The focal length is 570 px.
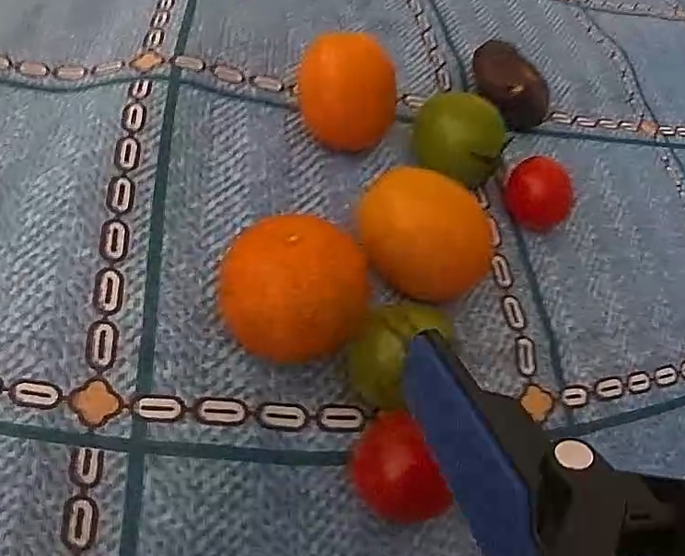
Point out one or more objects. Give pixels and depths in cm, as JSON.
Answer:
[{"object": "dark avocado", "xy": [510, 85], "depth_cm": 21.9}, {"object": "blue checked cloth", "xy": [20, 175], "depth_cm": 15.7}]

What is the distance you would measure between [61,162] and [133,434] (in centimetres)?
9.3

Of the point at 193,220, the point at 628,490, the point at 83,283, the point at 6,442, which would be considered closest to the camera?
the point at 628,490

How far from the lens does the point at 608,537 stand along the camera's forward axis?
0.066 m

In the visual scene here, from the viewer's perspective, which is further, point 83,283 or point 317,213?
point 317,213

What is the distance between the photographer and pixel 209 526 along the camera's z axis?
124mm

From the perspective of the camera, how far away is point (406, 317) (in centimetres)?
14.2

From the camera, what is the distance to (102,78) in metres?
0.188

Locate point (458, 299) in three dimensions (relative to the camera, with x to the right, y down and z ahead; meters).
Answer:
(0.038, 0.008, 0.182)

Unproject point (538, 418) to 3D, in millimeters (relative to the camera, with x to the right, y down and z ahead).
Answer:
(62, 44, 166)

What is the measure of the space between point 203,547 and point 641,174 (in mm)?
240

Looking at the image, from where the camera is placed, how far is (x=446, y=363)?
0.107 metres

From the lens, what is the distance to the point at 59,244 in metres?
0.149

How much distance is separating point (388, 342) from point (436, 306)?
0.044 metres

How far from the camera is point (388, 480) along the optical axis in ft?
0.416

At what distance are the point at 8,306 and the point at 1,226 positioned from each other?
0.028 metres

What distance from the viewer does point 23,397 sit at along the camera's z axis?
12.6 cm
